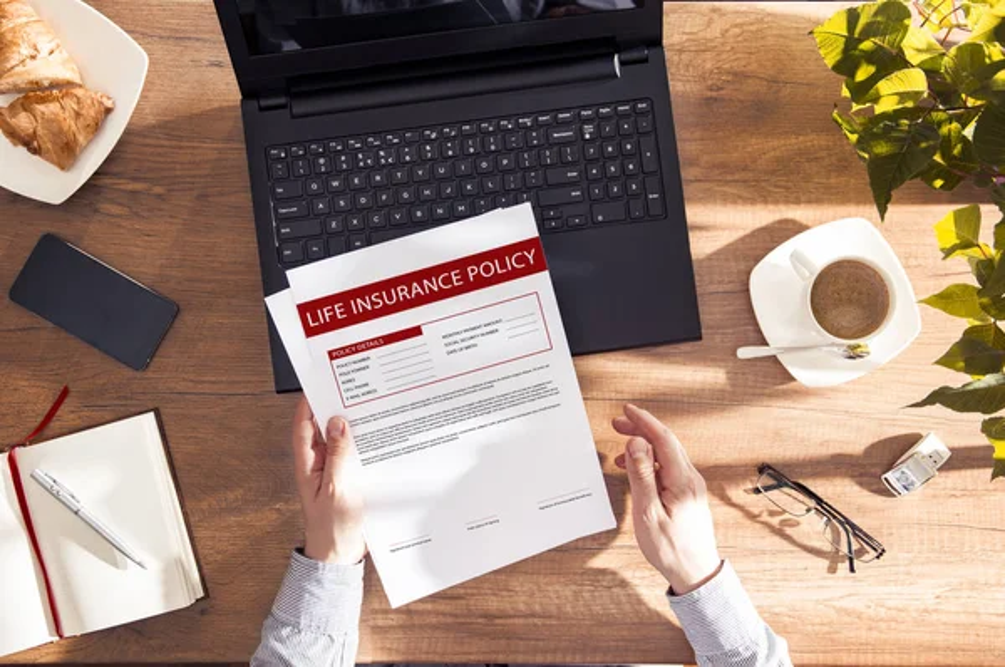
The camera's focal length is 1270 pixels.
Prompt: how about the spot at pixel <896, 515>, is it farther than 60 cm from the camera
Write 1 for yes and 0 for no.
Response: 1

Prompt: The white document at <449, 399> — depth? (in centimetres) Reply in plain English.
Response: The estimated depth of the white document at <449, 399> from the camera is 115 cm.

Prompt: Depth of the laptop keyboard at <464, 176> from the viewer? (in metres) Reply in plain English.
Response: The laptop keyboard at <464, 176> sits 1.15 m from the camera.

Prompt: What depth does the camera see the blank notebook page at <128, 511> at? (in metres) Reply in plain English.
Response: The blank notebook page at <128, 511> sits 1.17 m from the camera.

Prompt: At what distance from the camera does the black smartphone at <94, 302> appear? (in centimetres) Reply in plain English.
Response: The black smartphone at <94, 302> has a depth from the camera of 118 cm.

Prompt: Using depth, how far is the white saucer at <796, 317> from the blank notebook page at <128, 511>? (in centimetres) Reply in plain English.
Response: The segment joining the white saucer at <796, 317> and the blank notebook page at <128, 511> has a length of 64 cm.

